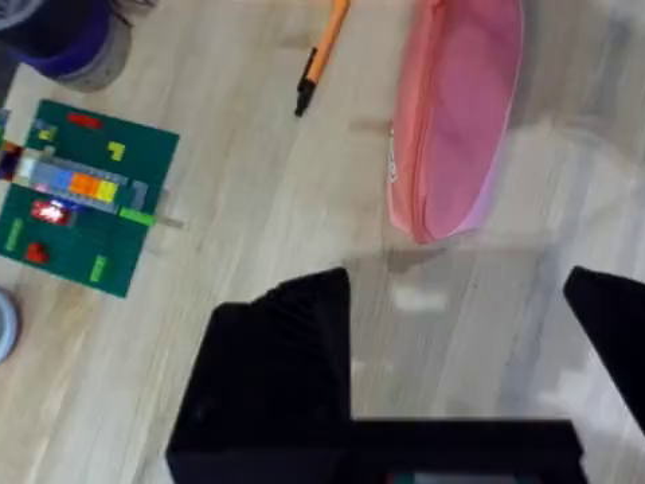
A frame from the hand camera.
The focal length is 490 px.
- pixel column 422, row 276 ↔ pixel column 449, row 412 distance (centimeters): 11.0
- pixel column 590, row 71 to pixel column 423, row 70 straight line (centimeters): 16.4
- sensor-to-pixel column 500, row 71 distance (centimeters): 36.0
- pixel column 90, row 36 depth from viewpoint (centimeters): 45.7
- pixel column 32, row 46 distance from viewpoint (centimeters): 43.8
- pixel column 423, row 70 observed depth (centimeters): 33.3
